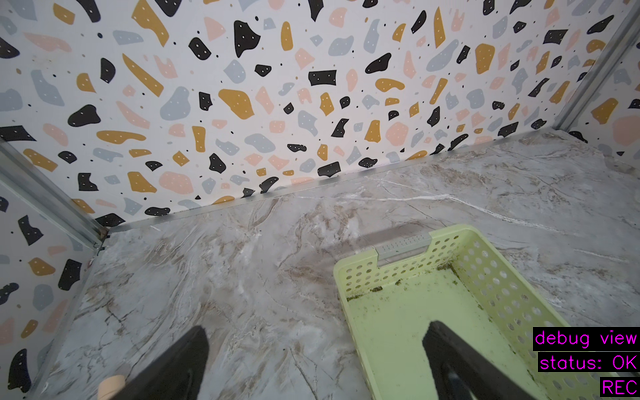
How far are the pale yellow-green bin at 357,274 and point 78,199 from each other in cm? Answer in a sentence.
The 3D distance between the pale yellow-green bin at 357,274 and point 78,199 comes to 54.9 centimetres.
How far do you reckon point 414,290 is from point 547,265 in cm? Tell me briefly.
The distance from point 414,290 to point 547,265 is 22.1 centimetres.
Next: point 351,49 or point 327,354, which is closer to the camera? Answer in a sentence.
Measured from the camera, the closer of point 351,49 and point 327,354 is point 327,354.
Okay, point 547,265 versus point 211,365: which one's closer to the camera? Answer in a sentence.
Of point 547,265 and point 211,365, the camera is closer to point 211,365.
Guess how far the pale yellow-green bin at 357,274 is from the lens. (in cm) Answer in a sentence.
The z-distance from the camera to the pale yellow-green bin at 357,274 is 30.9 centimetres.
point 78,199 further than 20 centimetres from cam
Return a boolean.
True
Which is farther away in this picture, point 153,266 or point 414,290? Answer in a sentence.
Of point 153,266 and point 414,290, the camera is farther from point 153,266.
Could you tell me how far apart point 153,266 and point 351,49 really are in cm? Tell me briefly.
Going straight from point 153,266 to point 351,49 covers 50.6 centimetres.
